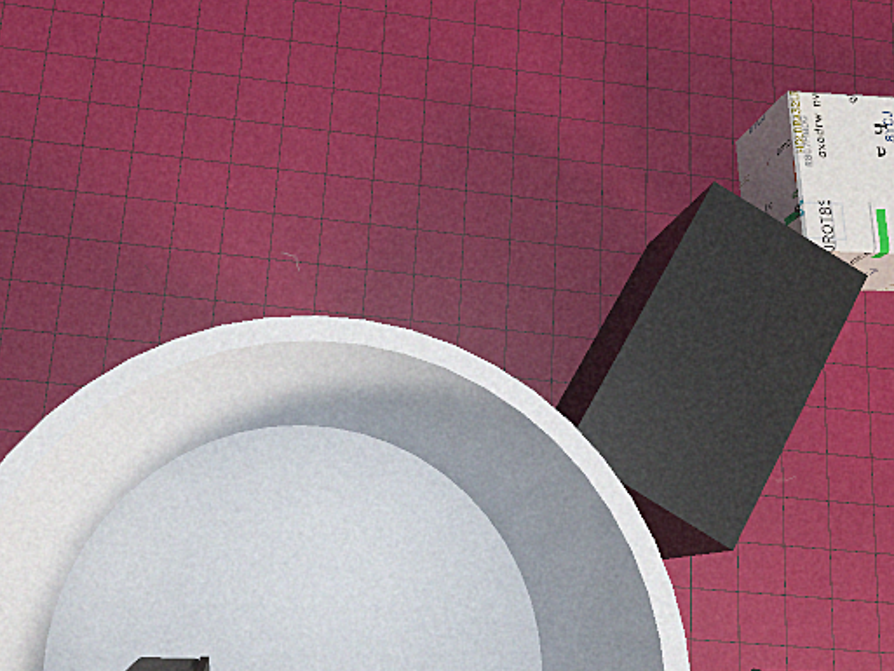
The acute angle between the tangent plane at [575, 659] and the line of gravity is 3°.
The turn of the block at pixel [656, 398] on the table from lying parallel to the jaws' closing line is 60°.
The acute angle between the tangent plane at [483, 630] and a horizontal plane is 0°.
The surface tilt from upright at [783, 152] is 0°.
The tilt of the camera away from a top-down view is 19°.
